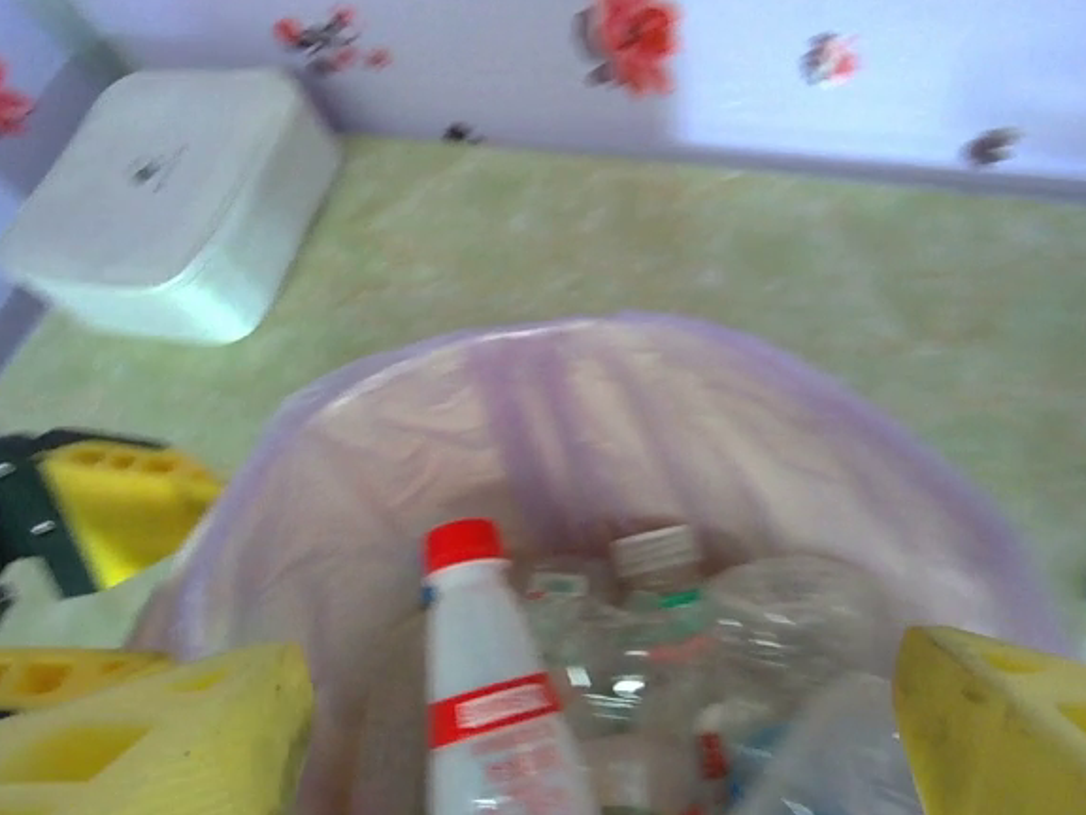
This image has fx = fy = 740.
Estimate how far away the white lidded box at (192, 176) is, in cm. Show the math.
Real size ≈ 28.3 cm
Opposite edges: (103, 328), (256, 68)
Size in the image = √((256 − 103)² + (328 − 68)²) = 302 px
Depth = focal length × real size ÷ size in the image = 740 × 28.3 ÷ 302 = 69.3 cm
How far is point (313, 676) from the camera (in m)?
0.28
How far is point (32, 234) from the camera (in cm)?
64.5
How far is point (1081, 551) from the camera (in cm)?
44.7
